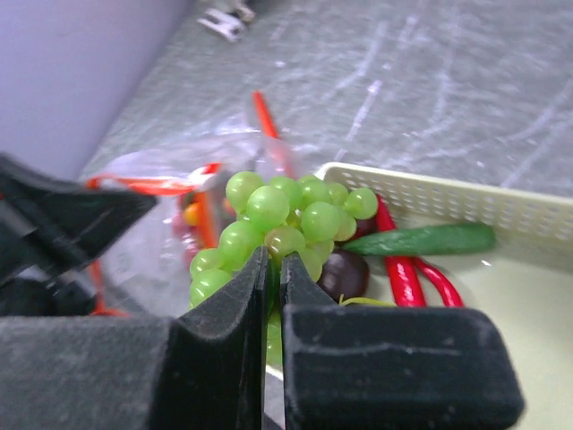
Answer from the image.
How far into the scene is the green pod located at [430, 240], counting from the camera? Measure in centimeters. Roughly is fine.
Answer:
34 centimeters.
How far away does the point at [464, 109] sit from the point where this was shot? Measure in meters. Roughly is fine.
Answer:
0.41 meters.
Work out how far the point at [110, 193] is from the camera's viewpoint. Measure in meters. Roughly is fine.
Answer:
0.29 meters.
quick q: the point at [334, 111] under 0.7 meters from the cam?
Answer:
Yes.
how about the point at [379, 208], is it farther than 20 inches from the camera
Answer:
No.
